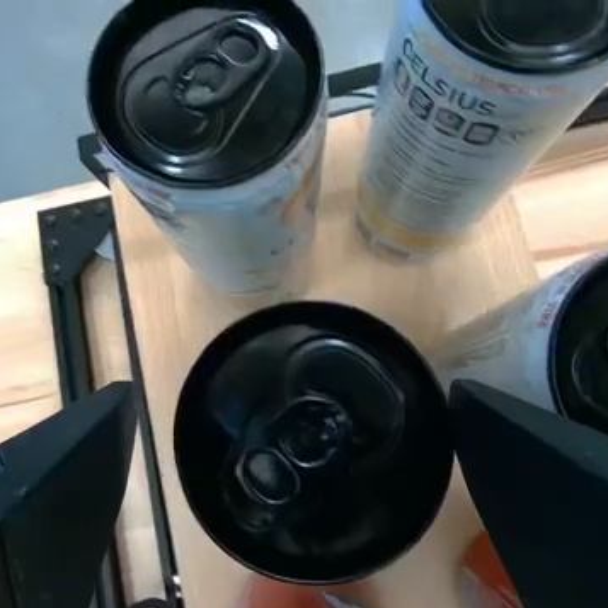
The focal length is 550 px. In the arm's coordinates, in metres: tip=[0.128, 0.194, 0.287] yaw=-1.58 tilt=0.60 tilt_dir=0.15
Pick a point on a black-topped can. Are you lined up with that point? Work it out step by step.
Black-topped can: at (314, 433)
Where the gripper would land if lowered vertically: (298, 407)
Gap right in the picture ≈ 0.003 m
Gap up in the picture ≈ -0.005 m
Picture right, in the arm's axes = (cos(yaw), sin(yaw)) = (cos(-1.58), sin(-1.58)) = (-0.009, -1.000)
Picture up, in the arm's axes = (-sin(yaw), cos(yaw)) = (1.000, -0.009)
Move = gap right * picture right + gap up * picture up = 0.003 * (-0.009, -1.000) + (-0.005) * (1.000, -0.009) = (-0.005, -0.003) m
New position = tip + move = (0.128, 0.194) + (-0.005, -0.003) = (0.123, 0.191) m
Length of the move = sqrt((-0.005)^2 + (-0.003)^2) = 0.006 m
Lined up (within 0.02 m)? 0.006 < 0.02, so yes
